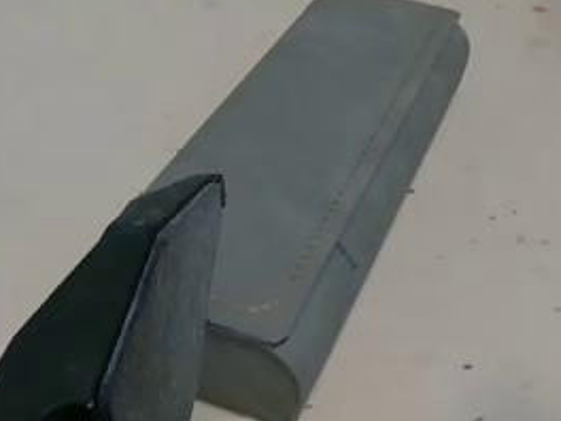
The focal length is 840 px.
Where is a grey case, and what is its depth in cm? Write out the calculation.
Pixel: (317, 141)
Edges: (192, 140), (386, 233)
Apparent size = √((386 - 192)² + (233 - 140)²) = 215 px
Actual size ≈ 5.6 cm
Depth = focal length × actual size / apparent size = 840 × 5.6 / 215 = 21.9 cm
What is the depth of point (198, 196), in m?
0.112
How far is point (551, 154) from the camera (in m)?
0.267
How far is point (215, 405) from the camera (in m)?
0.182
